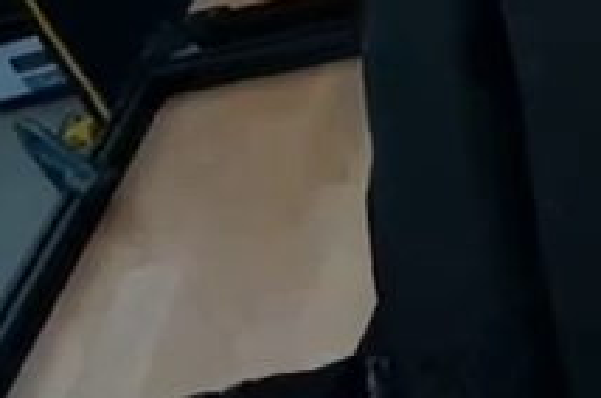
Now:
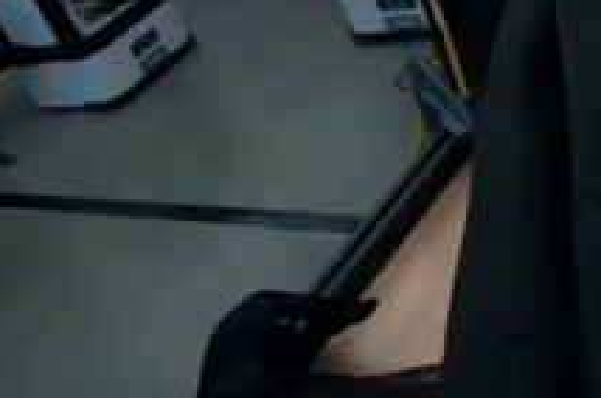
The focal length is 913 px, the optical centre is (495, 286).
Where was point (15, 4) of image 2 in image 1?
out of view
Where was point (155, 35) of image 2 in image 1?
out of view
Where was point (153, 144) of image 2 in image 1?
out of view
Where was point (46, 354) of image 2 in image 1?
out of view
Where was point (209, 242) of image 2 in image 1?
out of view
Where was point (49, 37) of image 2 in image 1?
out of view
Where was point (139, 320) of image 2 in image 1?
out of view
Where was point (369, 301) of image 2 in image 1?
out of view
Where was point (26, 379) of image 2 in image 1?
out of view
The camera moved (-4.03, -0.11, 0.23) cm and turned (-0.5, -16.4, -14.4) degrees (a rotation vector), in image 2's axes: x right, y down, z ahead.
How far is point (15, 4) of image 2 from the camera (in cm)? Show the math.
Same point in image 1: out of view, so can't triangulate
Depth ~ 309.9 cm
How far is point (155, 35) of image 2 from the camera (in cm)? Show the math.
Same point in image 1: out of view, so can't triangulate
Depth ~ 338.8 cm
